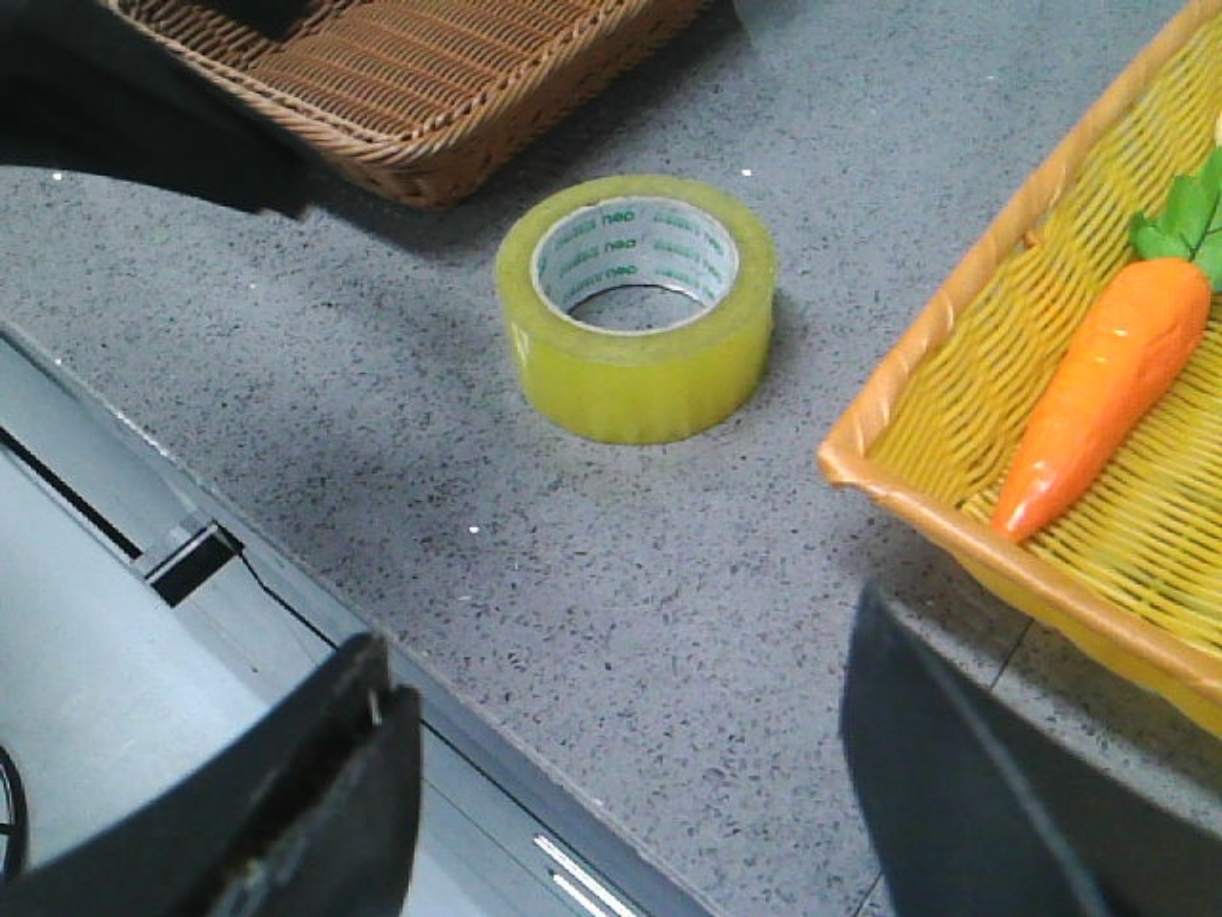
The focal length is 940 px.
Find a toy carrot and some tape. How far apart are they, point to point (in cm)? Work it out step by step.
Toy carrot: at (1142, 329), depth ≈ 34.0 cm
Tape: at (625, 230), depth ≈ 40.7 cm
Offset in the image plane ≈ 19.1 cm
Depth offset = 40.7 − 34.0 = 6.7 cm
Total distance = √(offset in the image plane² + depth offset²) = √(19.1² + 6.7²) = 20.2 cm
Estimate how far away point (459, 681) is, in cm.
31.7
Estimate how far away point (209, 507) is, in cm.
38.7
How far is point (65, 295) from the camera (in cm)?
45.0
